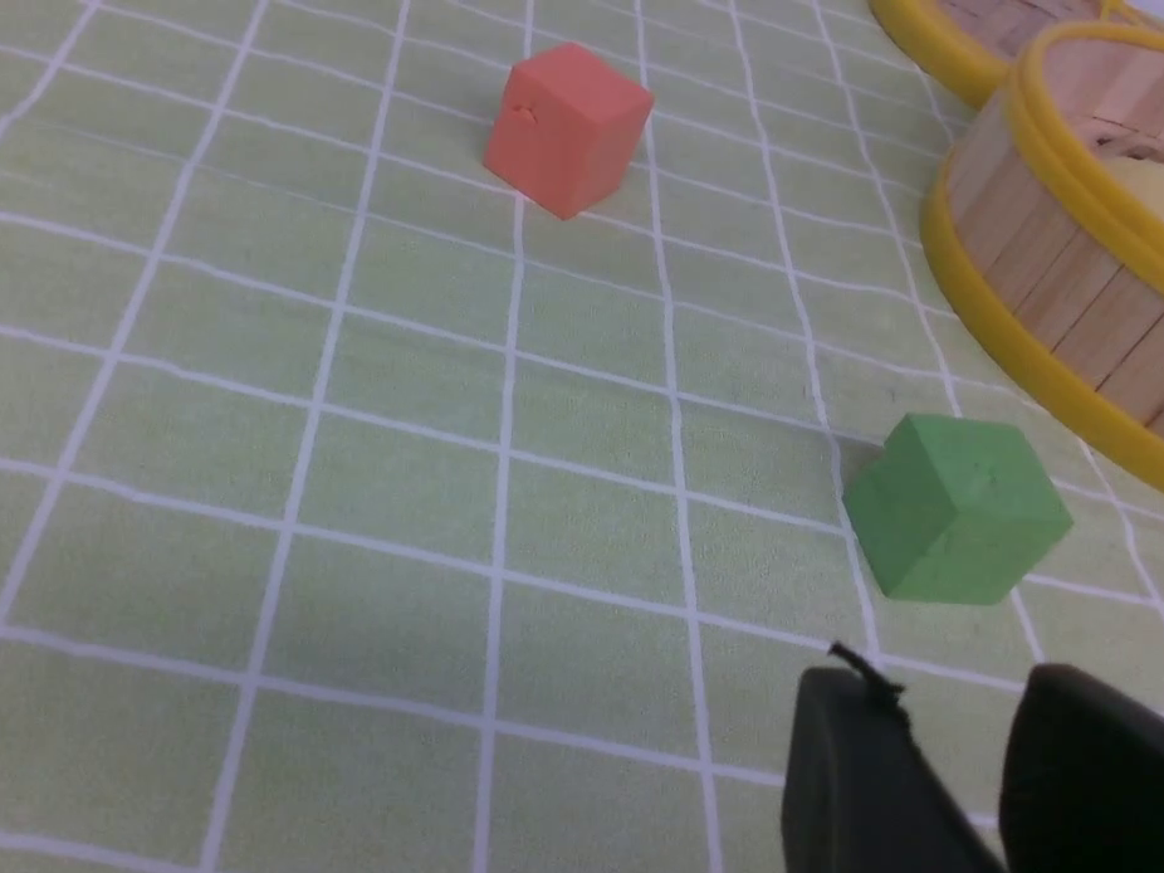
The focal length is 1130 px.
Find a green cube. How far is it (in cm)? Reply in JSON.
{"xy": [954, 505], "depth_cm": 27.0}
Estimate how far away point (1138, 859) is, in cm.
9.2
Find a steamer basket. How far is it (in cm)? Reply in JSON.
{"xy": [1144, 335], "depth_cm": 34.7}
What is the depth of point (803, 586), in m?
0.285
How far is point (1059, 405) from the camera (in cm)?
37.3
